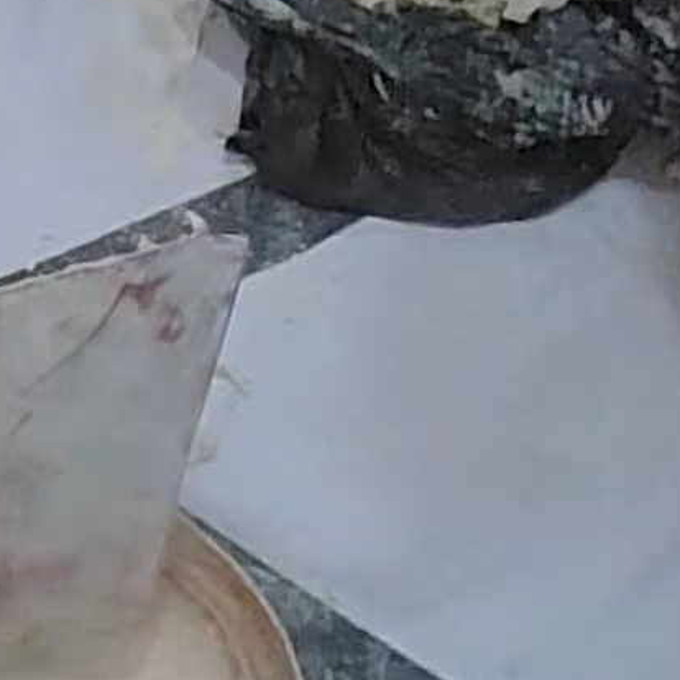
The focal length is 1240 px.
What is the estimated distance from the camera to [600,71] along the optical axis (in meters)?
0.560

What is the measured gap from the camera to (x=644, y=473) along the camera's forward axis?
0.550 metres

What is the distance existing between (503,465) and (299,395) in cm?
9.4

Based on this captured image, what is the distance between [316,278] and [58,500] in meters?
0.215

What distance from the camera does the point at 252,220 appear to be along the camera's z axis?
1.932ft

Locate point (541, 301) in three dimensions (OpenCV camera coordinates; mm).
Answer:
(92, -19, 578)

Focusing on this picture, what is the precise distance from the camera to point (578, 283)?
580 mm

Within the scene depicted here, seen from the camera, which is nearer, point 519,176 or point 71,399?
point 71,399

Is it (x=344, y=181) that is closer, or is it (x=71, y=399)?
(x=71, y=399)

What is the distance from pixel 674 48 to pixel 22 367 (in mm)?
352

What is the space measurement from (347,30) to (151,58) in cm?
11.4

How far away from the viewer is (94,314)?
0.341 m

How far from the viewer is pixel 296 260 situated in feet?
1.897

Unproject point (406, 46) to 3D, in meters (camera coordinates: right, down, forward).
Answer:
(0.030, -0.133, 0.555)

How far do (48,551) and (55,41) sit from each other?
12.24 inches

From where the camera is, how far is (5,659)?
19.27 inches

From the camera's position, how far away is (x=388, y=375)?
56.4 centimetres

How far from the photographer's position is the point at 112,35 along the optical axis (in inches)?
24.39

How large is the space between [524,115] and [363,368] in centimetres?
13.6

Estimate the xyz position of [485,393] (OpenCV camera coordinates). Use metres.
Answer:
(0.065, 0.023, 0.563)
